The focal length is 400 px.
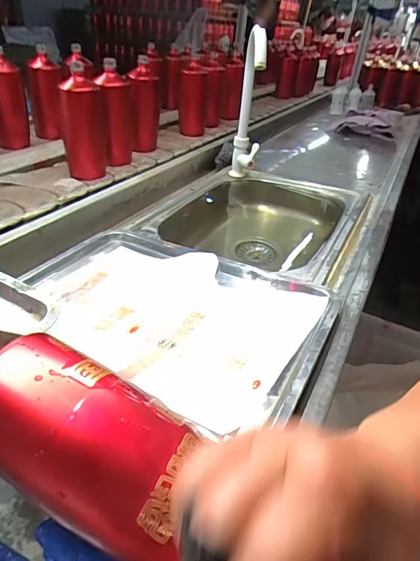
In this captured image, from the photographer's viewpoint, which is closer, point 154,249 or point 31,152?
point 154,249

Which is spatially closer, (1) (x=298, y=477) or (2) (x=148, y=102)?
(1) (x=298, y=477)

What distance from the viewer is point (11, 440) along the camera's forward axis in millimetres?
225

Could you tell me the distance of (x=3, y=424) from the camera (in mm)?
228

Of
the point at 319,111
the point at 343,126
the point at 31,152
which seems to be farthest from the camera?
the point at 319,111

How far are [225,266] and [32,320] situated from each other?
28.1 centimetres

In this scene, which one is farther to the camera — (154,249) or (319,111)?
(319,111)

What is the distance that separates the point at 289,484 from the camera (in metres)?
0.15

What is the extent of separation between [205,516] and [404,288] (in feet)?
5.52

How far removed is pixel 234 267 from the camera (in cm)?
58.2

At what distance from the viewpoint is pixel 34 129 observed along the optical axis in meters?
1.10

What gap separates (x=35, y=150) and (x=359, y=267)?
0.73 meters

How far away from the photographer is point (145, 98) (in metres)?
0.95

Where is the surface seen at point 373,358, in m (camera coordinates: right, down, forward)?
(0.484, 0.231, 1.196)

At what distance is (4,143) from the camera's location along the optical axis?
102.8 centimetres

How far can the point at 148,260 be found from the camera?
0.61 meters

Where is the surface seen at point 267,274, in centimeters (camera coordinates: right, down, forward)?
(8.0, -0.8, 55.7)

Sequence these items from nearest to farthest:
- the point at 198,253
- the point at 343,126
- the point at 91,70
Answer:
the point at 198,253 < the point at 91,70 < the point at 343,126

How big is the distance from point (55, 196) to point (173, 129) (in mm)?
602

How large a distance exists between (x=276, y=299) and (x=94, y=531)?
1.264 feet

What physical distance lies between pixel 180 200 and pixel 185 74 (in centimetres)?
53.5

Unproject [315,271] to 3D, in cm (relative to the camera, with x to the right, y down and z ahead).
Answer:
(15.7, -1.4, 60.2)

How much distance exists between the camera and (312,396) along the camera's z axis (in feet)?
1.27
